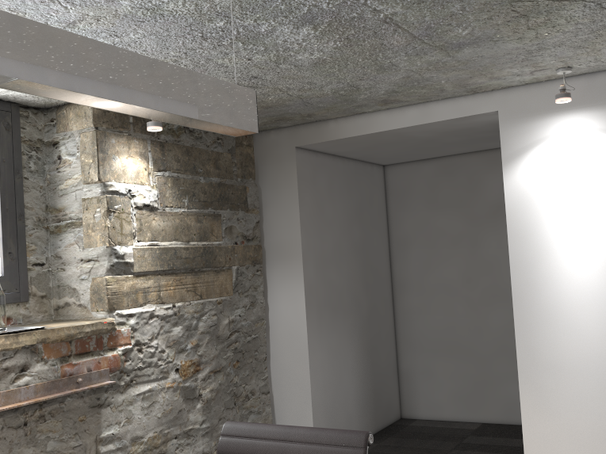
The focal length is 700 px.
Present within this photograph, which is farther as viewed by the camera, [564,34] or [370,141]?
[370,141]

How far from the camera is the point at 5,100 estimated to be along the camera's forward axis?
3.41m

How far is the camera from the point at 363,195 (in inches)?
207

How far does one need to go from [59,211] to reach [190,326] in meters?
0.92

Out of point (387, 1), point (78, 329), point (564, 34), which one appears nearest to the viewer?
point (387, 1)

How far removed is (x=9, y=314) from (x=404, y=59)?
217 centimetres

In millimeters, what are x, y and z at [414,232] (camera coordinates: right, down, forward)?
(873, 44, 5482)

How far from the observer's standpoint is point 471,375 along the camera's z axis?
17.2ft

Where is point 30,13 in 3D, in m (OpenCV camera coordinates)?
(-0.88, -0.70, 2.32)

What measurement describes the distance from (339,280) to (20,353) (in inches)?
93.0

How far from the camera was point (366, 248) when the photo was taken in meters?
5.22

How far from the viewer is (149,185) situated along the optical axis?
3.69 m

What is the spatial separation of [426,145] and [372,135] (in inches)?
26.1

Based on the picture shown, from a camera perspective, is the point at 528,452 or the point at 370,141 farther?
the point at 370,141

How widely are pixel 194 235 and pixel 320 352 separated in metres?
1.17

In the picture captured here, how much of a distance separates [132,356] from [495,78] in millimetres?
2283

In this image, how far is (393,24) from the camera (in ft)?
8.62

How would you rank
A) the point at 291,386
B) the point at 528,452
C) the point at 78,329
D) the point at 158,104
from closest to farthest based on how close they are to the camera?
the point at 158,104 < the point at 78,329 < the point at 528,452 < the point at 291,386

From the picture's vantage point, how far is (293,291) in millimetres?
4442

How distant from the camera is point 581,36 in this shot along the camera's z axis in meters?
2.92

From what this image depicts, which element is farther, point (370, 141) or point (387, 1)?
point (370, 141)

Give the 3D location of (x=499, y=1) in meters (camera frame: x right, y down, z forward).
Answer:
(0.69, -0.79, 2.46)

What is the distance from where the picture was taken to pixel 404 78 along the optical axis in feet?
11.3
